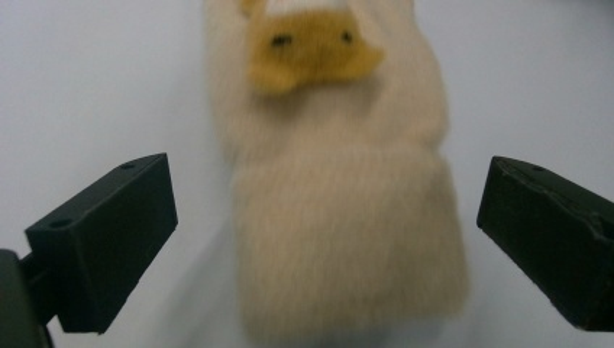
Prompt: How far off is point (485, 164) from whoever took this picture? Roughly is fine. Answer in a sentence.
Response: Point (485, 164) appears at a camera distance of 15 centimetres.

Prompt: Determine whether point (361, 328) is positioned farther from the camera than point (501, 189). (yes/no)
Response: yes

Prompt: how far is it point (501, 189) to point (136, 195)
Roughly is fine. Answer in a sentence.
Response: The vector from point (501, 189) to point (136, 195) has a length of 9 centimetres.

Prompt: Is point (136, 195) more than 5.4 centimetres from where the picture was taken? (yes/no)
Response: yes

Prompt: Which is further into the scene, point (144, 195) or point (154, 306)? Answer in a sentence.
Response: Of point (144, 195) and point (154, 306), the one farther from the camera is point (154, 306).

